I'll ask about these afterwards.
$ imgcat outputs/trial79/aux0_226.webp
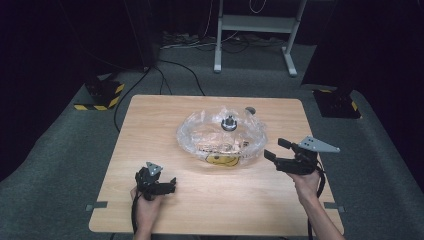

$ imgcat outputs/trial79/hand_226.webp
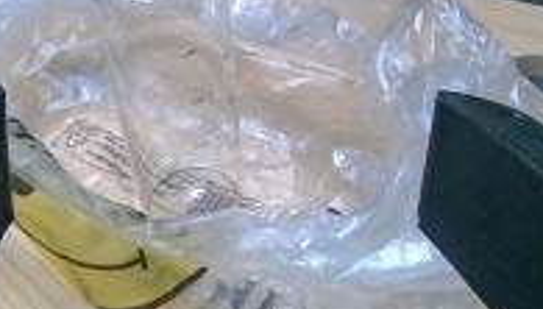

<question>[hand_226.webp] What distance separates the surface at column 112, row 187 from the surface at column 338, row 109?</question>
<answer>14.7cm</answer>
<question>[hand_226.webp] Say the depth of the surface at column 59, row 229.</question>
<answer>26.9cm</answer>
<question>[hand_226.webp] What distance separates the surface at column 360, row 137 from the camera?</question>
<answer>35.4cm</answer>
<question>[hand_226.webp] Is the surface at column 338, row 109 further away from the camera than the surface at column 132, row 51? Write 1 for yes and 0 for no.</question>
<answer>1</answer>
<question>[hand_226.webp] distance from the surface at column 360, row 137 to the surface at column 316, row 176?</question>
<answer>3.4cm</answer>
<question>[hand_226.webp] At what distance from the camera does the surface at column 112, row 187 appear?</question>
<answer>34.8cm</answer>
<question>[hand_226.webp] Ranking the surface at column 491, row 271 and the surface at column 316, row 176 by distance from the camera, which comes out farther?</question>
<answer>the surface at column 316, row 176</answer>
